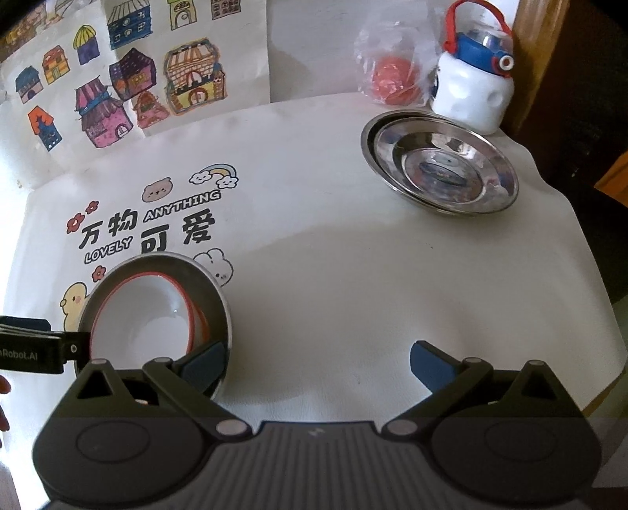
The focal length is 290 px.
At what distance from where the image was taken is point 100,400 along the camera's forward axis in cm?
5.4

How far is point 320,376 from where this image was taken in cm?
19.2

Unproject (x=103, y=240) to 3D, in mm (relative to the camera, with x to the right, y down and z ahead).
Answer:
(-228, -34, 247)

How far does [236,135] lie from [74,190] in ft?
0.810

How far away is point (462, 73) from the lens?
259mm

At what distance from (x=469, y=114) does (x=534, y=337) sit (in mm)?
277

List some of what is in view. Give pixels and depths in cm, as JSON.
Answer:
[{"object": "white printed worktop", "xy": [353, 283], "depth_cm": 22.5}, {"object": "white bottle", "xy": [473, 90], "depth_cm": 26.5}]

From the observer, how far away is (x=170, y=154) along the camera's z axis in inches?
12.03

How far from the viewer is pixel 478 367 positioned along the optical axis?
0.080 m

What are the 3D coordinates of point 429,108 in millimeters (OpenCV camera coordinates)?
(159, -233, 342)

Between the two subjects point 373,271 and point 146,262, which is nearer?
point 146,262

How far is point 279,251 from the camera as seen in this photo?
23.9 cm

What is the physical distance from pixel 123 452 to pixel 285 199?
0.249 m

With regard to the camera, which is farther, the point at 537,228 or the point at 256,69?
the point at 256,69

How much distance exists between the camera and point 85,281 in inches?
8.83

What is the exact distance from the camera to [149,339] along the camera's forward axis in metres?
0.166

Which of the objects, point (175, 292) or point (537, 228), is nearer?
point (175, 292)

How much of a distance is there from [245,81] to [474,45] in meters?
0.293
